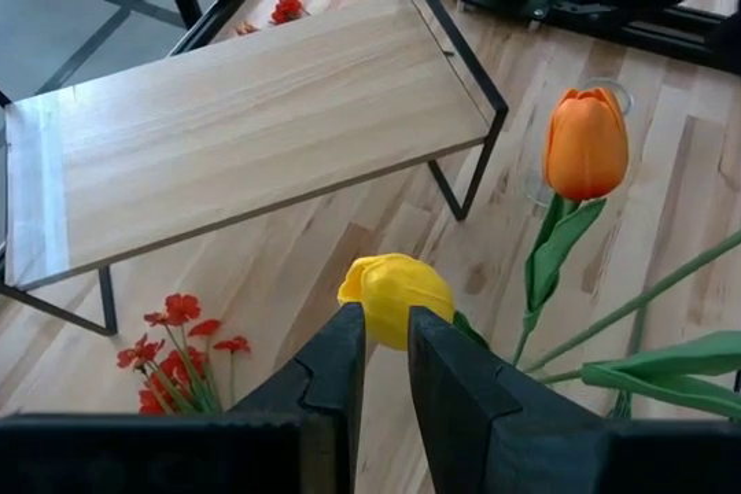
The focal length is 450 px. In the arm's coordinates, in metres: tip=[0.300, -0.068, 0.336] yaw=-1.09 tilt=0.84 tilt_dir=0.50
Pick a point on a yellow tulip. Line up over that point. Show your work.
Yellow tulip: pixel (398, 294)
Going straight down, the gripper lands at: (371, 443)
Gap right in the picture ≈ 0.005 m
Gap up in the picture ≈ 0.025 m
Picture right, in the arm's axes = (cos(yaw), sin(yaw)) = (cos(-1.09), sin(-1.09)) = (0.462, -0.887)
Picture up, in the arm's axes = (-sin(yaw), cos(yaw)) = (0.887, 0.462)
Move = gap right * picture right + gap up * picture up = 0.005 * (0.462, -0.887) + 0.025 * (0.887, 0.462) = (0.024, 0.007) m
Goal = tip + move = (0.300, -0.068) + (0.024, 0.007) = (0.324, -0.061) m
Distance to move = sqrt(0.024^2 + 0.007^2) = 0.025 m
Lined up to begin with (within 0.02 m)? 0.025 >= 0.02, so no
